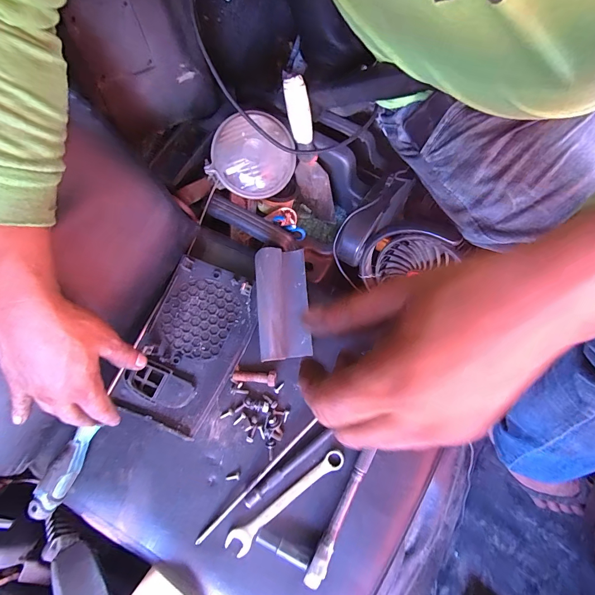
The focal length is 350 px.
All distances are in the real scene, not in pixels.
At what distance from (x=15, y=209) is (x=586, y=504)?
0.959 meters

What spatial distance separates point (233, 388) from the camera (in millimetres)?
442

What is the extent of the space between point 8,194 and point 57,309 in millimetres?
92

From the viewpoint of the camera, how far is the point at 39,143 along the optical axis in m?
0.264

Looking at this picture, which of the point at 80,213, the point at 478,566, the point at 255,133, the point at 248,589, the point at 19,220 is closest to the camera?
the point at 19,220

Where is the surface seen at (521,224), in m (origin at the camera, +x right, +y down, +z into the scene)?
(0.233, -0.076, 0.361)

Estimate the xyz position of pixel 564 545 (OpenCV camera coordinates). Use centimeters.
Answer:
(51.3, 47.8, 66.7)

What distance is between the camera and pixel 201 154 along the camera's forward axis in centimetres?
53.7

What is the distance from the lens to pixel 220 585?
39.0 cm

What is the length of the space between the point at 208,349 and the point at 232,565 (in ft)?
0.814

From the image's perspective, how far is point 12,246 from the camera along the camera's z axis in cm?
25.9

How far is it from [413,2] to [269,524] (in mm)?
496

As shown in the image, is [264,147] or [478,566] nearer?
[264,147]

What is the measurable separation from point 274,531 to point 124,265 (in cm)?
35.0

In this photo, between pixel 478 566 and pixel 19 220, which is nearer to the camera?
pixel 19 220

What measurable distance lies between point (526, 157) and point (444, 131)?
3.40 inches

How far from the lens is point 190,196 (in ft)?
1.682

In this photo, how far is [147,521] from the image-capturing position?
1.327 feet

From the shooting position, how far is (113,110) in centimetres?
49.3

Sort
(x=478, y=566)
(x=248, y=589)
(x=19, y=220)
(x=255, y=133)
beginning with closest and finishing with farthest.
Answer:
1. (x=19, y=220)
2. (x=248, y=589)
3. (x=255, y=133)
4. (x=478, y=566)

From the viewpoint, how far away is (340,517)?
395mm

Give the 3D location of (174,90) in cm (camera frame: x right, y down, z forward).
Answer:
(-17.9, -30.4, 50.7)

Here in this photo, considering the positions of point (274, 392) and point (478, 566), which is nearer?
point (274, 392)
